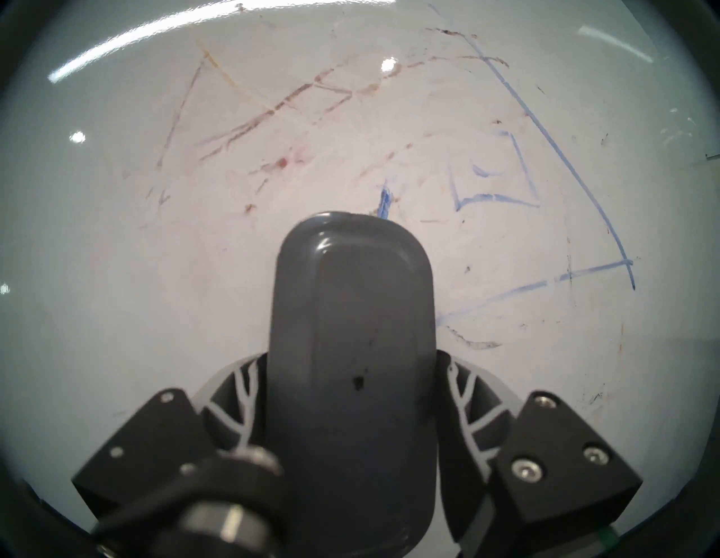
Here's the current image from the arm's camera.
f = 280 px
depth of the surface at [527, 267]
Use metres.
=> 0.148 metres.
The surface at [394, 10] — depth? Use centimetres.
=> 13.7 centimetres.
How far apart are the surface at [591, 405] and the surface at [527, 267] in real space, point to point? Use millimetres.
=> 115 millimetres.
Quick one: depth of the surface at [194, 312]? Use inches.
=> 4.3 inches.
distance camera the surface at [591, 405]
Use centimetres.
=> 15.8 centimetres.
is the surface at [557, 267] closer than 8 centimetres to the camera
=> No.
